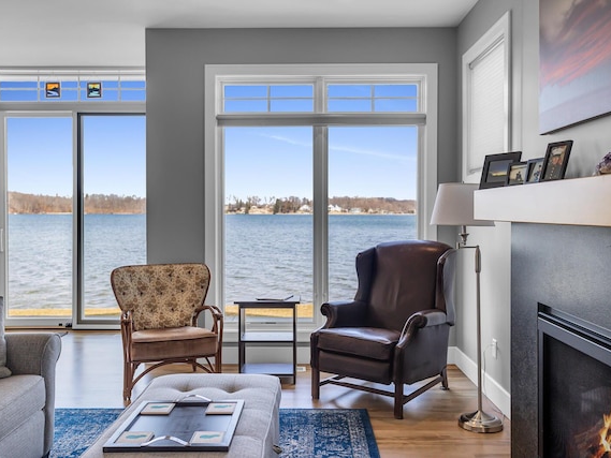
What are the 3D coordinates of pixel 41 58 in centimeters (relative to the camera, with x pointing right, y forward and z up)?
(-261, 529, 169)

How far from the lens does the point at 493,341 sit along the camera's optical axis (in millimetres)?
3598

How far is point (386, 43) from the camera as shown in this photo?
4529 mm

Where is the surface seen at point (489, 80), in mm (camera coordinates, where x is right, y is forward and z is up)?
(1307, 3818, 1055)

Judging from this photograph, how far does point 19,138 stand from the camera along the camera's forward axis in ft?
18.9

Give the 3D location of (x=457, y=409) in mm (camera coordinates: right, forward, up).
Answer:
(992, 3489, -1174)

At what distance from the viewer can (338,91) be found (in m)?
4.64

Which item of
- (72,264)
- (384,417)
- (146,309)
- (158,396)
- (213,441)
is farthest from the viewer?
(72,264)

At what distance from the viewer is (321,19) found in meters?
4.33

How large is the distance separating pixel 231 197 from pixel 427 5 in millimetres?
2224

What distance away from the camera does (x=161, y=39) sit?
14.8 ft

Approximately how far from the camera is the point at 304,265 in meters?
4.70

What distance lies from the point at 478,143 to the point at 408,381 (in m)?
1.86

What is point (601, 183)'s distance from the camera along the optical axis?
1.57 metres

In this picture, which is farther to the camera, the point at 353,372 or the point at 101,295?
the point at 101,295

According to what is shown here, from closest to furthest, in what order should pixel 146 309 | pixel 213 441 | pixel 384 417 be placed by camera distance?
pixel 213 441 < pixel 384 417 < pixel 146 309

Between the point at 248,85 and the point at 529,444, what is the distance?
3476 mm

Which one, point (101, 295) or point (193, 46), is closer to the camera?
point (193, 46)

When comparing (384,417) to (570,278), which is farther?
(384,417)

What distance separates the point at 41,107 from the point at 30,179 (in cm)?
80

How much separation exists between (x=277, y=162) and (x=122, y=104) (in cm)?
207

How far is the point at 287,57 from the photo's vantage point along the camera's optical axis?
4.54m

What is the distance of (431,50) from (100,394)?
373 centimetres
